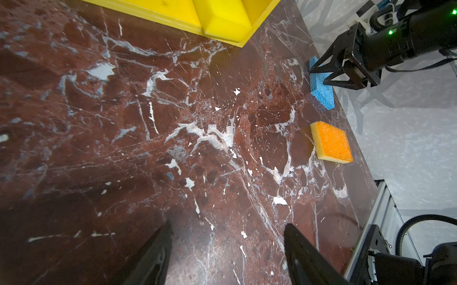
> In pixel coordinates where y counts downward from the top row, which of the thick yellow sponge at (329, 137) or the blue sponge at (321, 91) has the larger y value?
the thick yellow sponge
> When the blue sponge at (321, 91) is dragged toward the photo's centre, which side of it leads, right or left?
left
